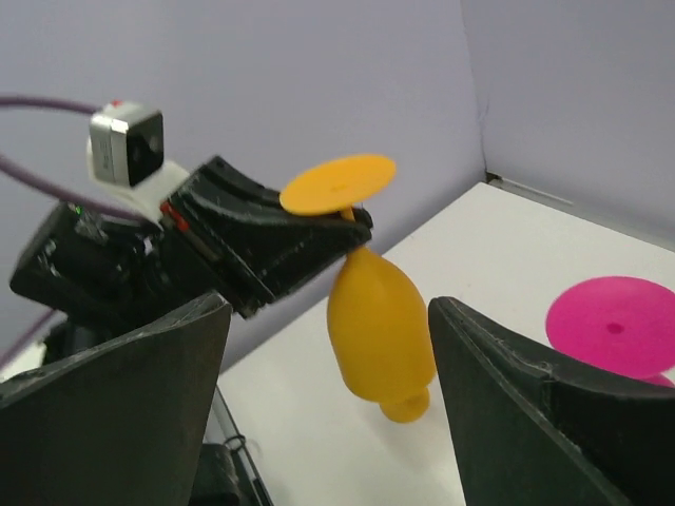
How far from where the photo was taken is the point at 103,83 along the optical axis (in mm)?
515

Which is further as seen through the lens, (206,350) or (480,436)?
(206,350)

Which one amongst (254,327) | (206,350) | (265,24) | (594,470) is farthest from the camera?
(254,327)

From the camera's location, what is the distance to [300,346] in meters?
0.755

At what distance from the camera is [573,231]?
740 millimetres

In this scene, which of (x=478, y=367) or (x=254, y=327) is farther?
(x=254, y=327)

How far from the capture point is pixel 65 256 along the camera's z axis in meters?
0.271

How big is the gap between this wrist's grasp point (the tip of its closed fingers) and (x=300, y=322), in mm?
667

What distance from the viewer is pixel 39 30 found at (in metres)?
0.464

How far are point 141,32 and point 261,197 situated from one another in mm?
384

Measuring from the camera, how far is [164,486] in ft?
0.311

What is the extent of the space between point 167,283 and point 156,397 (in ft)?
0.697

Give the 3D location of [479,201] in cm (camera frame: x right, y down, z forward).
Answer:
(30.9, -10.3, 88.5)

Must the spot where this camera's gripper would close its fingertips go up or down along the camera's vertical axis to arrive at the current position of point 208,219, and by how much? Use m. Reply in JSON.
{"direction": "up", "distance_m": 0.038}

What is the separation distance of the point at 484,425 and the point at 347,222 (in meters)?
0.184

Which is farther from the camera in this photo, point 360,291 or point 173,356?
point 360,291

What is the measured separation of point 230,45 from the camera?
1.867 feet

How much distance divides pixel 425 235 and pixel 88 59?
2.109 ft

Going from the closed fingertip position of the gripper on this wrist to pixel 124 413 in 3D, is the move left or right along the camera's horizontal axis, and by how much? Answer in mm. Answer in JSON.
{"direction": "left", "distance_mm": 37}

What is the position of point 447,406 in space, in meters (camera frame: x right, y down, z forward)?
(0.035, 0.048, 0.127)

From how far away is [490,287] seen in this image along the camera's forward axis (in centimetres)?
70.9

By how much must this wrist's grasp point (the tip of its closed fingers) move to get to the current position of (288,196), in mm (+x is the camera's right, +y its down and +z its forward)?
(-28, -53, 121)

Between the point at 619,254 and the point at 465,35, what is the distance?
1.551 ft

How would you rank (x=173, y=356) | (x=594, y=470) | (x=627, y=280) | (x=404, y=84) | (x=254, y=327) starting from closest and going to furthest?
(x=594, y=470) → (x=173, y=356) → (x=627, y=280) → (x=404, y=84) → (x=254, y=327)

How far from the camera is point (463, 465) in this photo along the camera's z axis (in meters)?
0.112

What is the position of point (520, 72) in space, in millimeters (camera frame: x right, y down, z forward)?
(326, -312, 722)

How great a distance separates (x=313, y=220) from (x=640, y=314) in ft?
0.673
